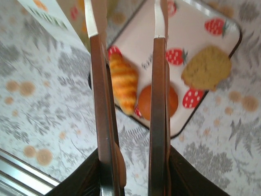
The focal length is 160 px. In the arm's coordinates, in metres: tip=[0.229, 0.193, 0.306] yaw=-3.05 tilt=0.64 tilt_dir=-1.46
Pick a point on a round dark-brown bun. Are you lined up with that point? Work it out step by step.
Round dark-brown bun: pixel (144, 102)
Spot straight below the gripper: (135, 132)
Error right in the image ≈ 0.021 m
Error up in the image ≈ 0.068 m
Image right, in the arm's axes = (cos(yaw), sin(yaw)) = (cos(-3.05), sin(-3.05)) = (-0.996, -0.091)
Image up, in the arm's axes = (-sin(yaw), cos(yaw)) = (0.091, -0.996)
Move = error right × image right + error up × image up = 0.021 × (-0.996, -0.091) + 0.068 × (0.091, -0.996) = (-0.015, -0.070) m
New position = tip + move = (0.229, 0.193) + (-0.015, -0.070) = (0.214, 0.123) m
Distance to move = √((-0.015)² + (-0.070)²) = 0.072 m
Lined up (within 0.02 m)? 0.072 ≥ 0.02, so no
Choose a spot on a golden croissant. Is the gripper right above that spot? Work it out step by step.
Golden croissant: pixel (122, 83)
Spot straight below the gripper: (135, 132)
Error right in the image ≈ -0.027 m
Error up in the image ≈ 0.109 m
Image right, in the arm's axes = (cos(yaw), sin(yaw)) = (cos(-3.05), sin(-3.05)) = (-0.996, -0.091)
Image up, in the arm's axes = (-sin(yaw), cos(yaw)) = (0.091, -0.996)
Move = error right × image right + error up × image up = -0.027 × (-0.996, -0.091) + 0.109 × (0.091, -0.996) = (0.037, -0.106) m
New position = tip + move = (0.229, 0.193) + (0.037, -0.106) = (0.266, 0.087) m
Distance to move = √(0.037² + (-0.106)²) = 0.112 m
Lined up (within 0.02 m)? 0.112 ≥ 0.02, so no
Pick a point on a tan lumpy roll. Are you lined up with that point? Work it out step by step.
Tan lumpy roll: pixel (206, 67)
Spot straight below the gripper: (135, 132)
Error right in the image ≈ 0.168 m
Error up in the image ≈ 0.150 m
Image right, in the arm's axes = (cos(yaw), sin(yaw)) = (cos(-3.05), sin(-3.05)) = (-0.996, -0.091)
Image up, in the arm's axes = (-sin(yaw), cos(yaw)) = (0.091, -0.996)
Move = error right × image right + error up × image up = 0.168 × (-0.996, -0.091) + 0.150 × (0.091, -0.996) = (-0.154, -0.165) m
New position = tip + move = (0.229, 0.193) + (-0.154, -0.165) = (0.075, 0.028) m
Distance to move = √((-0.154)² + (-0.165)²) = 0.226 m
Lined up (within 0.02 m)? 0.226 ≥ 0.02, so no
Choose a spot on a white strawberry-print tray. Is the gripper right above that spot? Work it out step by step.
White strawberry-print tray: pixel (191, 30)
Spot straight below the gripper: (135, 132)
Error right in the image ≈ 0.153 m
Error up in the image ≈ 0.262 m
Image right, in the arm's axes = (cos(yaw), sin(yaw)) = (cos(-3.05), sin(-3.05)) = (-0.996, -0.091)
Image up, in the arm's axes = (-sin(yaw), cos(yaw)) = (0.091, -0.996)
Move = error right × image right + error up × image up = 0.153 × (-0.996, -0.091) + 0.262 × (0.091, -0.996) = (-0.129, -0.275) m
New position = tip + move = (0.229, 0.193) + (-0.129, -0.275) = (0.100, -0.082) m
Distance to move = √((-0.129)² + (-0.275)²) = 0.304 m
Lined up (within 0.02 m)? 0.304 ≥ 0.02, so no
